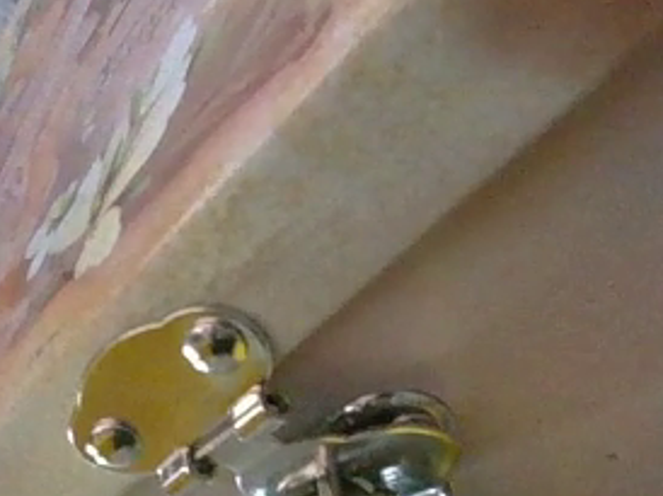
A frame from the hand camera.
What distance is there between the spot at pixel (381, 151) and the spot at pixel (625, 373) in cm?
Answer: 3.7 centimeters.
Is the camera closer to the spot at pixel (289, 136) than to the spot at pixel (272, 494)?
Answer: Yes.
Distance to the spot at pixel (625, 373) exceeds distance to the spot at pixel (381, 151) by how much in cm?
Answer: 2.2 centimeters.
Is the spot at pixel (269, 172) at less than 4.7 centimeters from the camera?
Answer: No.
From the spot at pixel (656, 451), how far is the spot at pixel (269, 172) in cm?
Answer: 5.4 centimeters.
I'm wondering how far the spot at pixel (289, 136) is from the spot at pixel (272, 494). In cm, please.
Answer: 4.0 centimeters.
